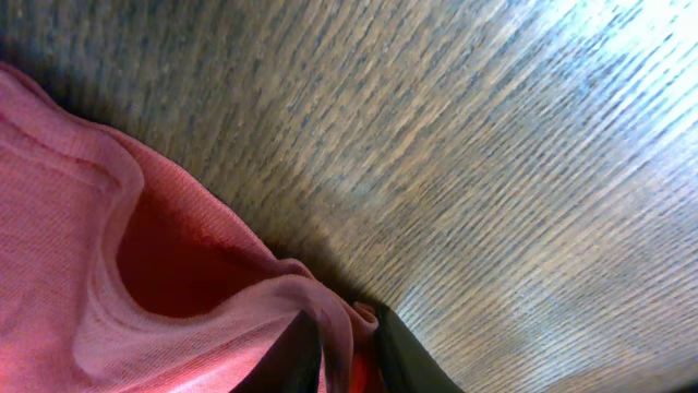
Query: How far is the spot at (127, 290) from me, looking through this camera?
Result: 8.4cm
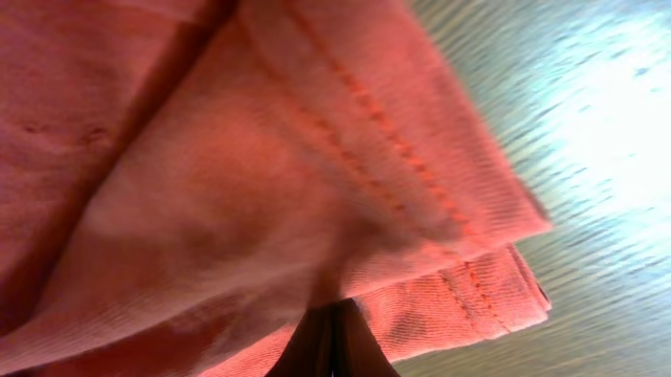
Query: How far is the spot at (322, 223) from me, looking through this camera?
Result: 7.8cm
